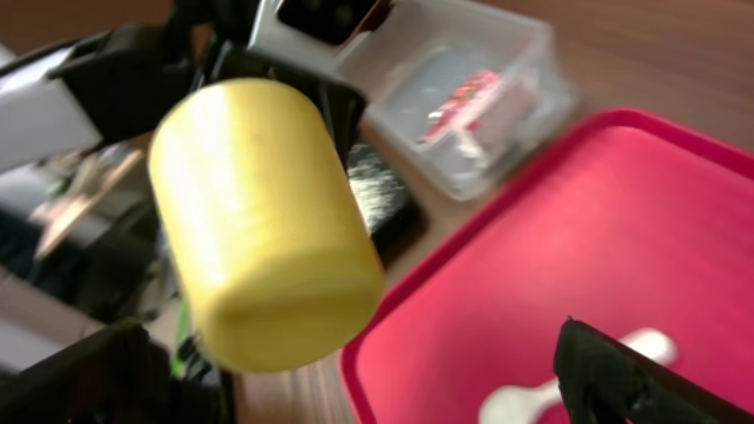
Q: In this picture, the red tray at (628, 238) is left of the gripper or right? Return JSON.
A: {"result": "right"}
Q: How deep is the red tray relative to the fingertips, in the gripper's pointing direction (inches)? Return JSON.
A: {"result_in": 9.9}
